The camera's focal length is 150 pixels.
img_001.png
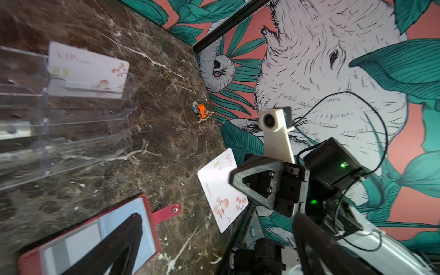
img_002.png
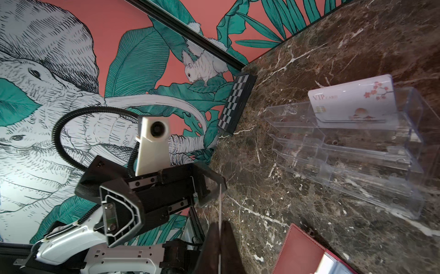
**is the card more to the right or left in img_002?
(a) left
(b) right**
b

